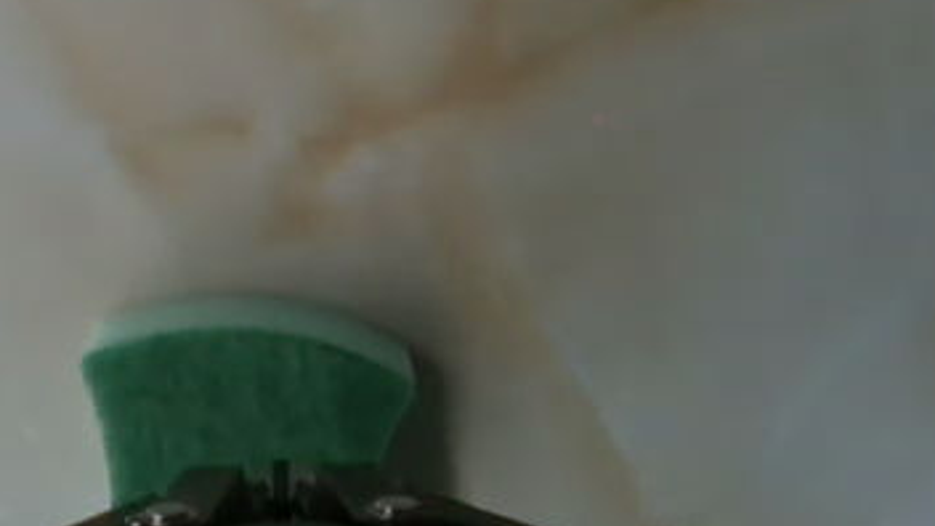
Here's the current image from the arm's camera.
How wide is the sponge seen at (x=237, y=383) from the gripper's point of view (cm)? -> Maybe 4.1 cm.
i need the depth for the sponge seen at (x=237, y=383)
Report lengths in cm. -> Looks like 28.3 cm.
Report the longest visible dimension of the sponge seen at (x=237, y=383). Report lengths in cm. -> I'd guess 7.5 cm.
